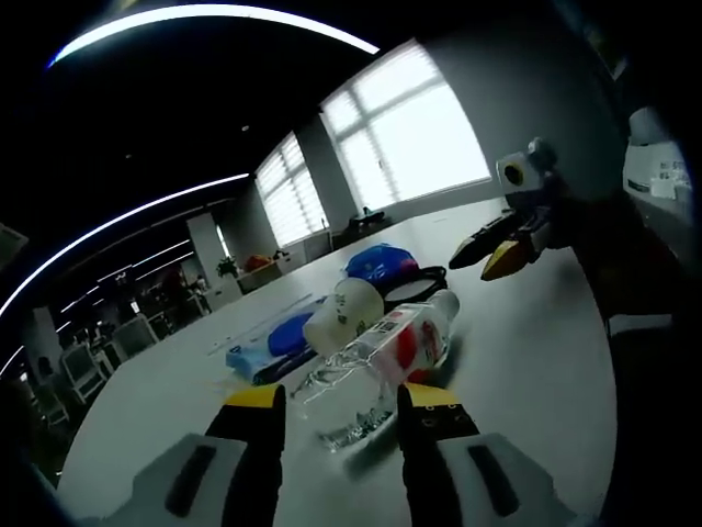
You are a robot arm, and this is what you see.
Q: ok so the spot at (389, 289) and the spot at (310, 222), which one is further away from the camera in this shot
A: the spot at (310, 222)
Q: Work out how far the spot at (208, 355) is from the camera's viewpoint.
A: 0.40 m
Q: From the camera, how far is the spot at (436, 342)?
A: 0.17 m
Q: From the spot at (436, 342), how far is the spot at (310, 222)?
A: 4.24 m
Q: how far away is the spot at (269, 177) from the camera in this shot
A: 4.58 m
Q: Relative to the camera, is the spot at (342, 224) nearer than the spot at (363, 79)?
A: no
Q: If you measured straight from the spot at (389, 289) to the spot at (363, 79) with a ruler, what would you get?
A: 3.32 m
